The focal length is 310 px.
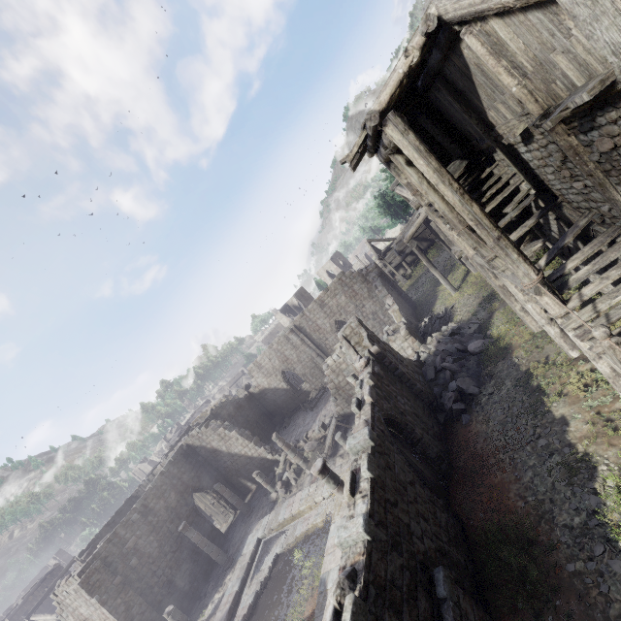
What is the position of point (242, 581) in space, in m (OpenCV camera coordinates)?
(-3.65, 14.45, 16.55)

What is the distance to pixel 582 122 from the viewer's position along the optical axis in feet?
18.4

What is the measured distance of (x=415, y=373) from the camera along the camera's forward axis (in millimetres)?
14305

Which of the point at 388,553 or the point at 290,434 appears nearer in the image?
the point at 388,553

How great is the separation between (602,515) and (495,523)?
2.33m

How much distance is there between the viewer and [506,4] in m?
4.75

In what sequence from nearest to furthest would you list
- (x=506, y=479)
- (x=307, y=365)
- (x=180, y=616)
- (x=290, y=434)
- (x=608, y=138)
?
(x=608, y=138) → (x=506, y=479) → (x=180, y=616) → (x=290, y=434) → (x=307, y=365)

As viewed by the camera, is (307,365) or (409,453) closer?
(409,453)

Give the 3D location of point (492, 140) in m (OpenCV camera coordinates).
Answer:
(5.00, -4.68, 8.53)

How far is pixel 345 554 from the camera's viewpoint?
19.9 ft

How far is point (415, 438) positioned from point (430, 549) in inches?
154

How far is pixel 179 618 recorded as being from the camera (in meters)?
16.3

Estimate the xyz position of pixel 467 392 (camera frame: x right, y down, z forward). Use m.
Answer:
(6.53, 3.41, 12.93)

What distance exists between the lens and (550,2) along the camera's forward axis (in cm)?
436

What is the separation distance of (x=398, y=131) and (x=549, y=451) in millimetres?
9203

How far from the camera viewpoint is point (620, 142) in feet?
17.3

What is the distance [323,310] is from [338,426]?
11.3 m

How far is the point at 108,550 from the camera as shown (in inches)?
723

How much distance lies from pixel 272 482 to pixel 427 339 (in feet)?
46.8

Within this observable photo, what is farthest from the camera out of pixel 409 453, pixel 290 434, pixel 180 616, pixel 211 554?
pixel 290 434

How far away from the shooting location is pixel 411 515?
24.4ft

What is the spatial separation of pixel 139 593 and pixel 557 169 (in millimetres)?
27475

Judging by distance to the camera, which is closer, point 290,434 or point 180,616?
point 180,616
